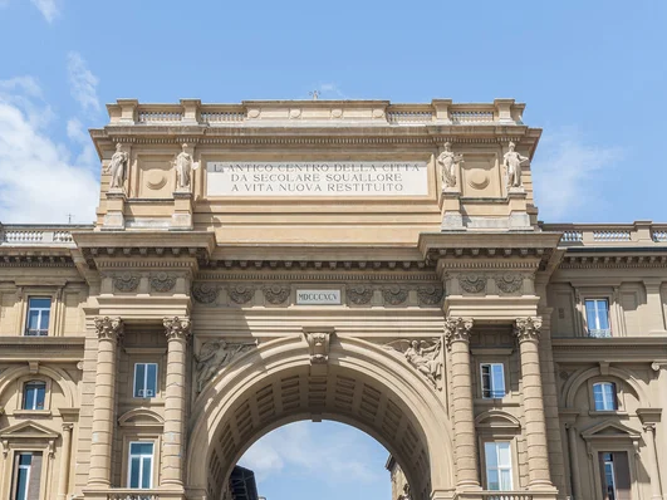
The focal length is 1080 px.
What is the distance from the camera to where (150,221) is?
39960 millimetres

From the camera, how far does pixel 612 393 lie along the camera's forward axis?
40670 millimetres

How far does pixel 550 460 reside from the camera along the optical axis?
3772 centimetres

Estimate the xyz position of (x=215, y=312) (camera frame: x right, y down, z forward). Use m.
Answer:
(-4.30, 2.26, 39.16)

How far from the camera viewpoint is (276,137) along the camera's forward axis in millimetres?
41721

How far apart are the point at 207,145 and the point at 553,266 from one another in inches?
550

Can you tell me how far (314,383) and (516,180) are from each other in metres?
11.0

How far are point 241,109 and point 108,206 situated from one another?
6820 mm

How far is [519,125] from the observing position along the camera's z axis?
41.8 m

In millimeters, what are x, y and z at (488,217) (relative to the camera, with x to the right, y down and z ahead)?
(5748, -1192, 40158)

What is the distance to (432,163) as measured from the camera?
137 ft

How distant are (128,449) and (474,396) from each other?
40.5 ft

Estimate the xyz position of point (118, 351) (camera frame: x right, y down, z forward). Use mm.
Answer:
(-7675, 3613, 38353)

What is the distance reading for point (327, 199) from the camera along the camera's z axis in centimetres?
4113

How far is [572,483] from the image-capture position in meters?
38.9

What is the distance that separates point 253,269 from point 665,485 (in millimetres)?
16861

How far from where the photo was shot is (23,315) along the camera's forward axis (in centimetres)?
4116

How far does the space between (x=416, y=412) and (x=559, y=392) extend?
19.0 feet
